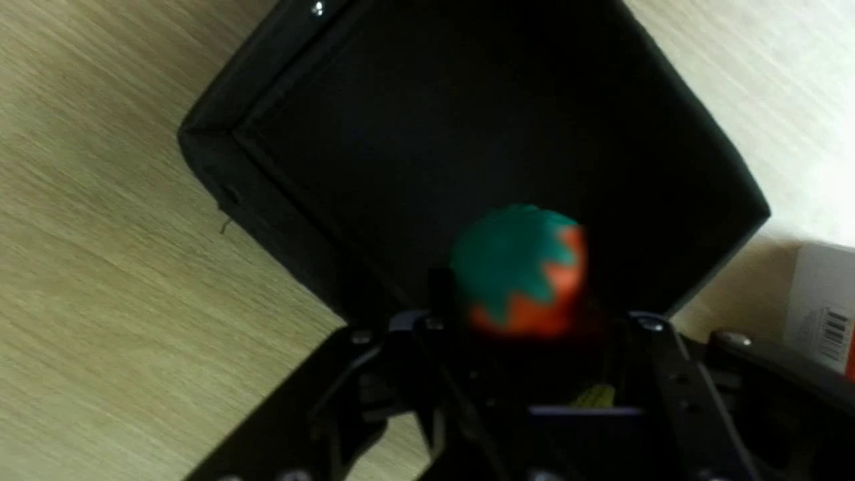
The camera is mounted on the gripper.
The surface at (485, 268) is 4 in above the table.
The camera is 9 in above the table.
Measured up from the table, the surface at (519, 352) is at 4 in.
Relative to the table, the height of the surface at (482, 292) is 4 in.
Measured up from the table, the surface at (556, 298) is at 4 in.
